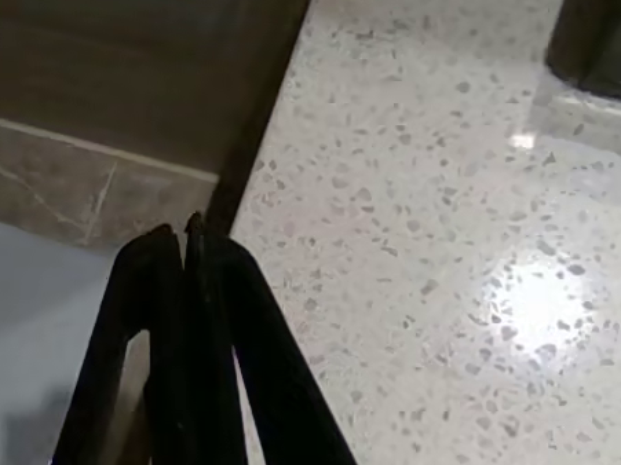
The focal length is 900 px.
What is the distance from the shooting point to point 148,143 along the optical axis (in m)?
0.577

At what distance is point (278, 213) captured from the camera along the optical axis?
33.2 centimetres

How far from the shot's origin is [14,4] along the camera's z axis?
1.463 feet

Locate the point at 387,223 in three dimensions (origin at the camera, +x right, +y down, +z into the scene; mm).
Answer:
(25, -3, 332)

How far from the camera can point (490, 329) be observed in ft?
1.053

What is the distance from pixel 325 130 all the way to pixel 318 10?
0.166 feet

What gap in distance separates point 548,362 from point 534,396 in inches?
0.50

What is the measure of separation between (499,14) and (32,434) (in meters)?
0.344

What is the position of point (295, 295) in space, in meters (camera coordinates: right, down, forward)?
(-0.006, 0.022, 0.322)

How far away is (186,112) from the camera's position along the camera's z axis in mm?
518

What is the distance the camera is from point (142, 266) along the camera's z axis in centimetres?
12.5

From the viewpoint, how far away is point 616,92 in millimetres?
343

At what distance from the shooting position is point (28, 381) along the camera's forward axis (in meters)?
0.527

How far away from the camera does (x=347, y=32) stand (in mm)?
357

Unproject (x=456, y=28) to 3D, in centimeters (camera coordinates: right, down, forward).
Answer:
(5.1, -7.5, 35.9)
